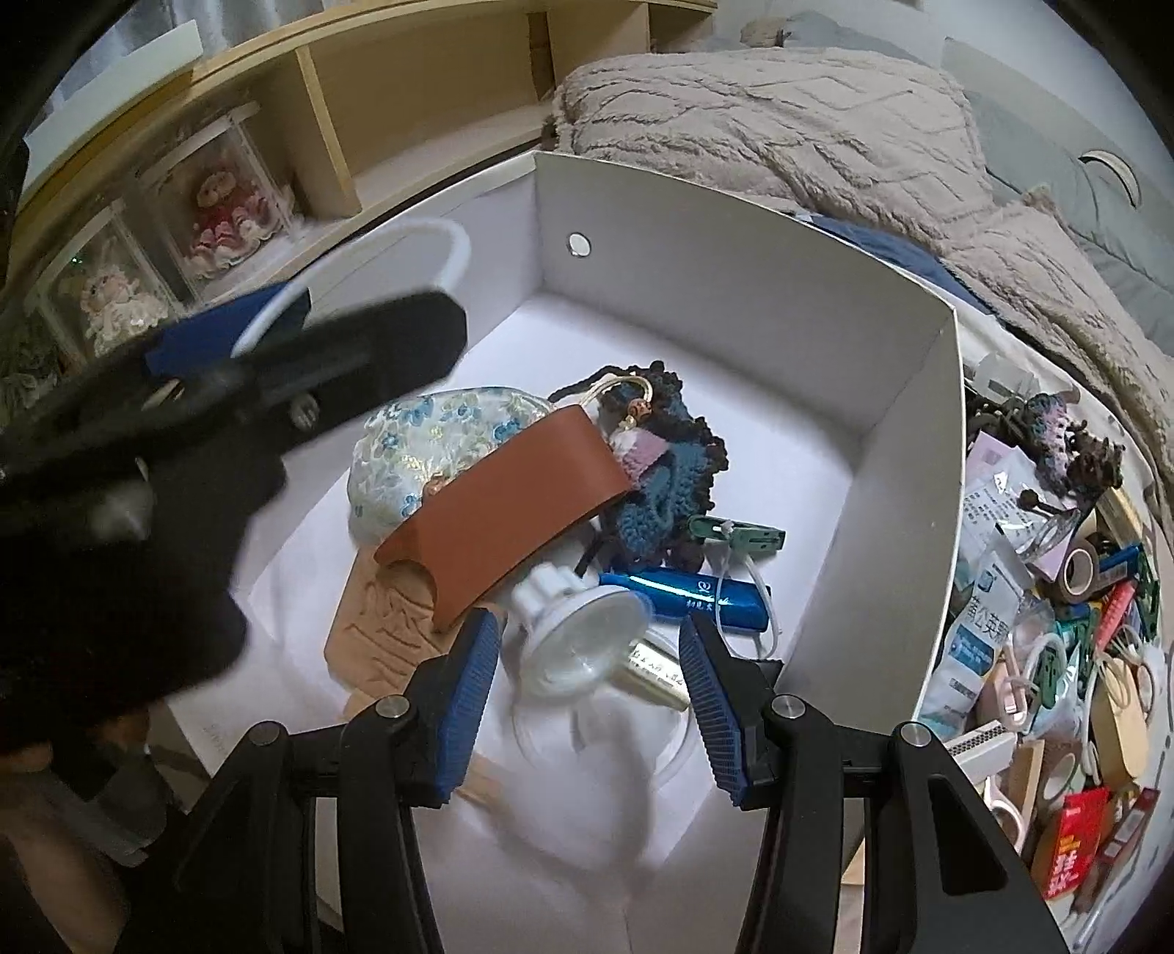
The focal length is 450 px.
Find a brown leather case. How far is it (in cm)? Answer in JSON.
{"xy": [507, 505], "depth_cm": 17.7}
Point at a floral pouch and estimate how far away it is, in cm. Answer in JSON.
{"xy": [412, 439], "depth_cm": 20.3}
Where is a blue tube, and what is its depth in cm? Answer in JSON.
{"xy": [682, 591], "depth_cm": 19.5}
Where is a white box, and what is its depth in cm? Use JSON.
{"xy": [742, 243], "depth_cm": 20.5}
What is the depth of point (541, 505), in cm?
17.8
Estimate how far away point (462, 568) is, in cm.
16.9
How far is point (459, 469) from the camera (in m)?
0.201
